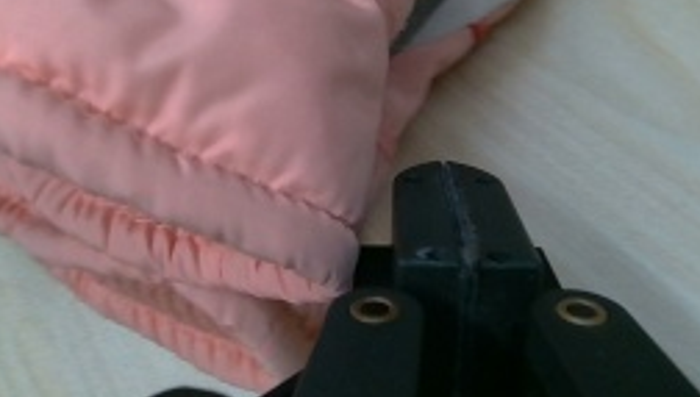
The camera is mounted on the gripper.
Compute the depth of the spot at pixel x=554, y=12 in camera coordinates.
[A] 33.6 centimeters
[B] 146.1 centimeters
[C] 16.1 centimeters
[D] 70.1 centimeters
C
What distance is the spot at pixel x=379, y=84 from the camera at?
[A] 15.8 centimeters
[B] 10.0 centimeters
B
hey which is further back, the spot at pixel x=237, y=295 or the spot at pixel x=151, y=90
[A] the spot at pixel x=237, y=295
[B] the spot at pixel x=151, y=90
A
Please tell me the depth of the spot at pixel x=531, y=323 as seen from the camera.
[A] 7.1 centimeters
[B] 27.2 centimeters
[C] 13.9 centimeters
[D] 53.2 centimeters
A
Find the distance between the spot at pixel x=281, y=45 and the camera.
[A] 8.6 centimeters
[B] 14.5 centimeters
A
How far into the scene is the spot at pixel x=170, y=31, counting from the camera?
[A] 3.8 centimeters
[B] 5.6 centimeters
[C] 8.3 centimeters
C
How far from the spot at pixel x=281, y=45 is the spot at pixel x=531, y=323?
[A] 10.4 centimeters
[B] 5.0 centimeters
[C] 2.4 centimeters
B
